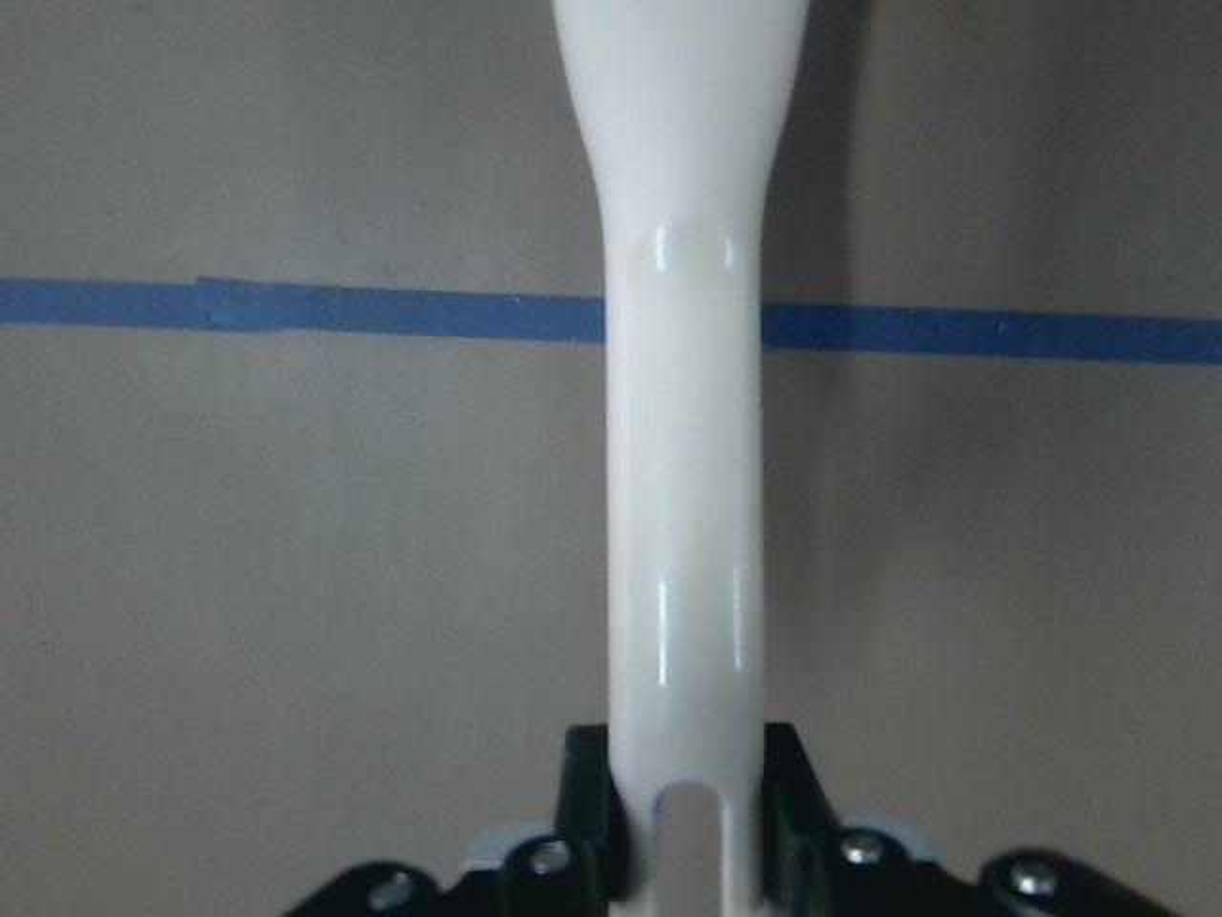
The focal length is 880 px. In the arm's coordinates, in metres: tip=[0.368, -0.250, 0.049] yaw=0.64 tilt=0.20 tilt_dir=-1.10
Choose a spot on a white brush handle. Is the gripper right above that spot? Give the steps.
White brush handle: pixel (680, 85)
Where the gripper would land: (682, 784)
Offset right in the image ≈ -0.001 m
Offset up in the image ≈ 0.116 m
Image right, in the arm's axes = (cos(yaw), sin(yaw)) = (cos(0.64), sin(0.64)) = (0.802, 0.597)
Image up, in the arm's axes = (-sin(yaw), cos(yaw)) = (-0.597, 0.802)
Move = offset right * image right + offset up * image up = -0.001 * (0.802, 0.597) + 0.116 * (-0.597, 0.802) = (-0.070, 0.092) m
Goal = tip + move = (0.368, -0.250) + (-0.070, 0.092) = (0.298, -0.158) m
Distance to move = sqrt((-0.070)^2 + 0.092^2) = 0.116 m
Lined up (within 0.02 m)? 0.116 >= 0.02, so no
